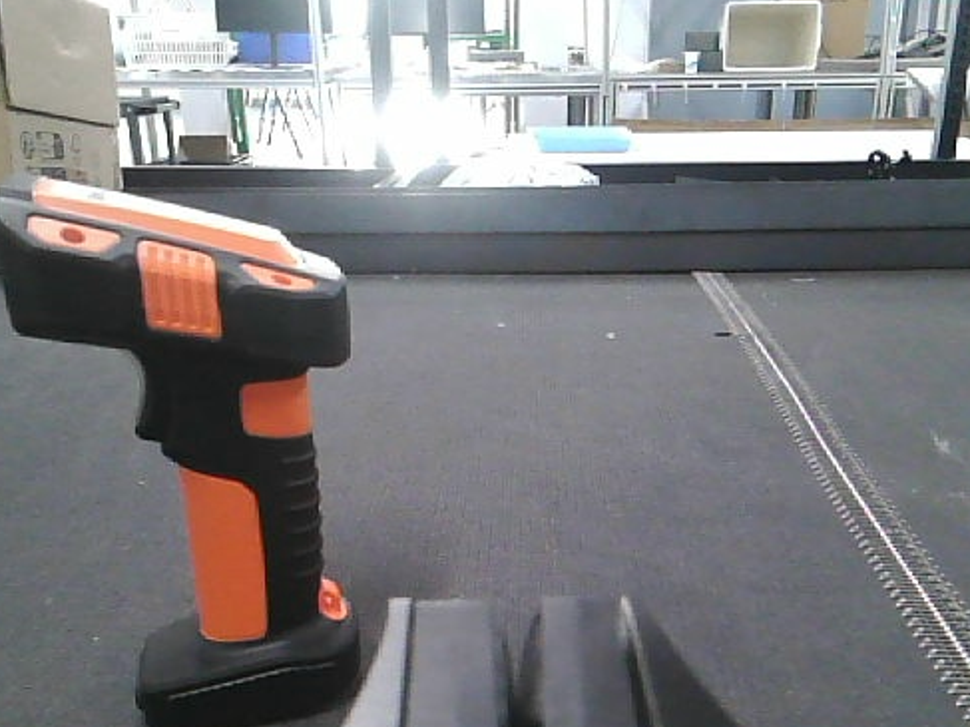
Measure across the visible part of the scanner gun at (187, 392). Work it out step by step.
Physical size ≈ 18.2 cm
Edge pixels: (163, 202), (231, 726)
Apparent size = √((231 − 163)² + (726 − 202)²) = 528 px
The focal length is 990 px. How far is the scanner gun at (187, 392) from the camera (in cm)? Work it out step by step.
Distance from the camera = focal length × physical size / apparent size = 990 × 18.2 / 528 = 34.1 cm
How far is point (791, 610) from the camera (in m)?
0.415
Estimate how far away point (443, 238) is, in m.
0.962
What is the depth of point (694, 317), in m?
0.821
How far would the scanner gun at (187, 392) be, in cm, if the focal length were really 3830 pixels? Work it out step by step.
Distance from the camera = focal length × physical size / apparent size = 3830 × 18.2 / 528 = 132.0 cm
